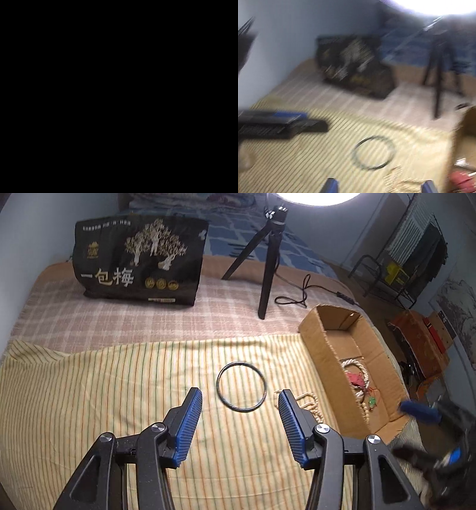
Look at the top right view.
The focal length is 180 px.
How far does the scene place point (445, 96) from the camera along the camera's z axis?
0.405 meters

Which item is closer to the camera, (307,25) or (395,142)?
(395,142)

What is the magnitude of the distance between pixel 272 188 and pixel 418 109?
33.8cm

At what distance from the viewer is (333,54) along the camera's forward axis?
1.596 ft

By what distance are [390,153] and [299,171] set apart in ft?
0.553

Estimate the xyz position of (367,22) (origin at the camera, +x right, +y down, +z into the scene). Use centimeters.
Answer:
(5.0, -46.1, 106.5)

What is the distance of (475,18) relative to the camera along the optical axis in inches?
31.83

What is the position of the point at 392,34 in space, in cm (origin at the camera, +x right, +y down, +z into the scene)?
(18.6, -35.6, 97.1)

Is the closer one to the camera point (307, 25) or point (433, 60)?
point (433, 60)

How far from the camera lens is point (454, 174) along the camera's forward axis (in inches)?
7.30

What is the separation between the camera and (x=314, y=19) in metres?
0.739

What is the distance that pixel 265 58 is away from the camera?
0.588m

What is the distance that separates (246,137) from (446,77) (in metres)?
0.499

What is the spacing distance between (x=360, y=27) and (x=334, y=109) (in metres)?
0.741

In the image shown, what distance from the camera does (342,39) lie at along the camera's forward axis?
17.94 inches

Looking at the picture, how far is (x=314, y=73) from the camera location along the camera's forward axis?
645 mm

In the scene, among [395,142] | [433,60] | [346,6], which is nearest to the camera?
[395,142]

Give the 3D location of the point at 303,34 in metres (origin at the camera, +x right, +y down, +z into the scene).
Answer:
(-0.223, -0.266, 0.708)

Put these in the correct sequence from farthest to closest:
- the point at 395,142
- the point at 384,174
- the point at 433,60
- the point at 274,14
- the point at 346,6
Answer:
the point at 346,6 > the point at 274,14 > the point at 433,60 > the point at 395,142 > the point at 384,174

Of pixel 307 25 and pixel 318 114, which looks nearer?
pixel 318 114

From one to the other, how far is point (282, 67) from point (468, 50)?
77.8cm

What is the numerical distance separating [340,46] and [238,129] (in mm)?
374

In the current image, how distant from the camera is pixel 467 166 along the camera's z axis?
231 millimetres
